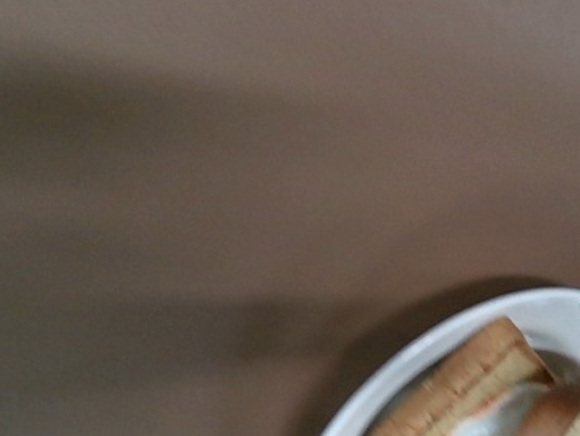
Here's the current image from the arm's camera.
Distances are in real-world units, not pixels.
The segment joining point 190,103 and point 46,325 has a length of 0.094 metres.
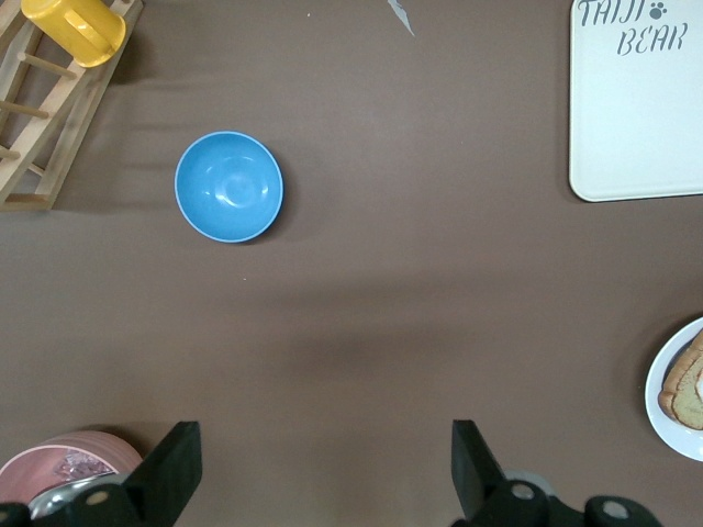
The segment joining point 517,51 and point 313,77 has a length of 0.260 metres.
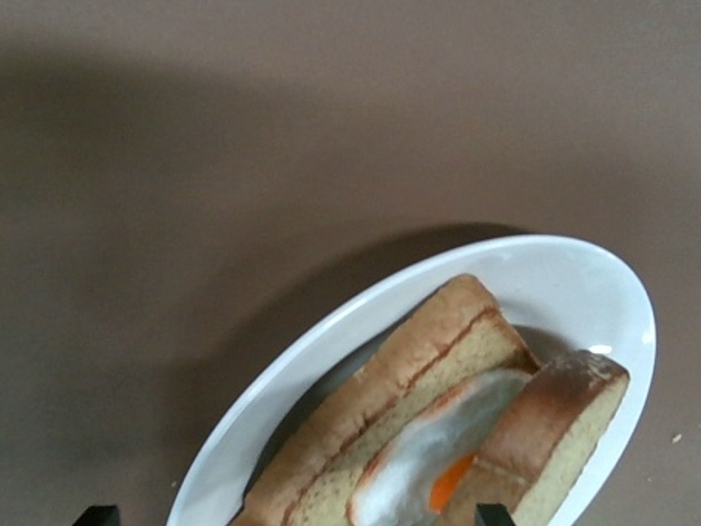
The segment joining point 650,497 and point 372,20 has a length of 0.409 metres.
